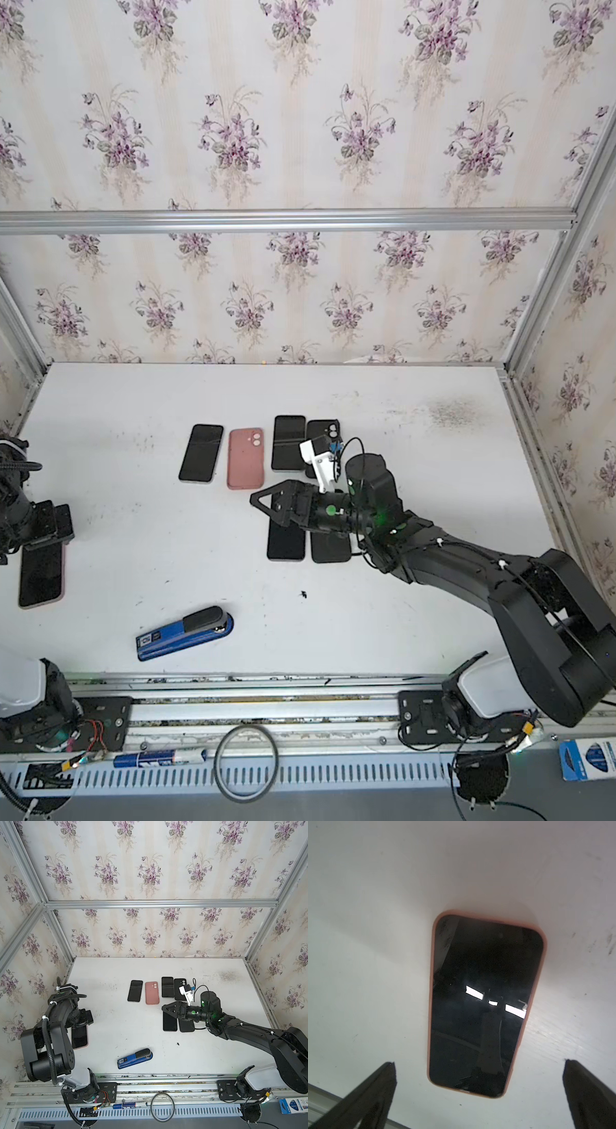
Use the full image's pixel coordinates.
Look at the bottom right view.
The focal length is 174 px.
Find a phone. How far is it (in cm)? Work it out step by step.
Pixel: (483, 1002)
Endpoints: (430, 996), (527, 1016)
Apparent size = √((527 − 430)² + (1016 − 996)²) = 99 px
Actual size ≈ 7.6 cm
Distance = focal length × actual size ÷ apparent size = 174 × 7.6 ÷ 99 = 13.4 cm
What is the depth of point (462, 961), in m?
0.123
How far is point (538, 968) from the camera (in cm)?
12.0
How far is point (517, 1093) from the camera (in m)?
0.168
